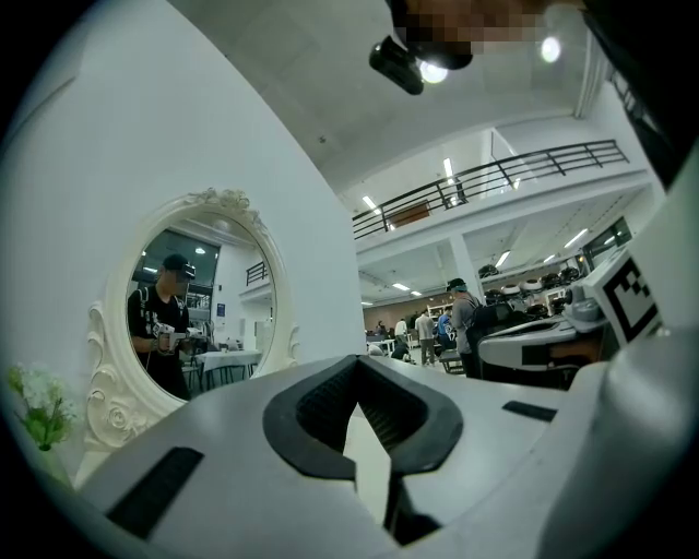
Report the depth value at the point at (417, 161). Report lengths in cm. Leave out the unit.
373.1
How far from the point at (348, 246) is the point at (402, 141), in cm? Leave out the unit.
396.1
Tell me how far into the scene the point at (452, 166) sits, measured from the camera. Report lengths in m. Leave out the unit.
3.774
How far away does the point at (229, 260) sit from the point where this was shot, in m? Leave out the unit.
0.460
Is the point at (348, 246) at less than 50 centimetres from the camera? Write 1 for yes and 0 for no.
0
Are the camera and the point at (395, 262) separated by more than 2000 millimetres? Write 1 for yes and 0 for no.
1
